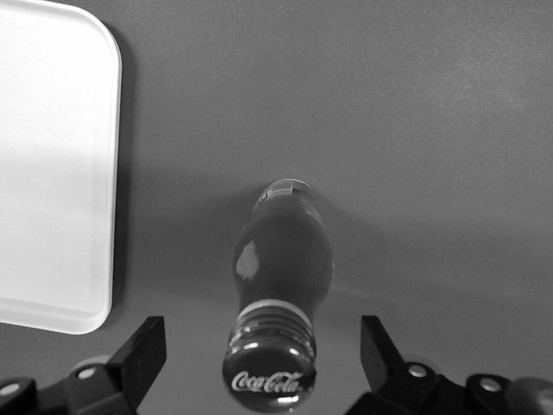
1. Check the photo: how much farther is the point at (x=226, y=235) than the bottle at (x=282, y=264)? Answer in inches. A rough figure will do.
about 6 inches
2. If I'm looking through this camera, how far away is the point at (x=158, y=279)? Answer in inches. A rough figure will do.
about 12 inches
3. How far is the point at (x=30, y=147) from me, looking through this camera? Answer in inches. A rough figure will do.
about 11 inches
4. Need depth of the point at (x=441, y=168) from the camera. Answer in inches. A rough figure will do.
about 10 inches
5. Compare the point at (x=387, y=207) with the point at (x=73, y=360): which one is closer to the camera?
the point at (x=387, y=207)
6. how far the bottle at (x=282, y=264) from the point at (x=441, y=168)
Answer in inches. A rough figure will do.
about 7 inches
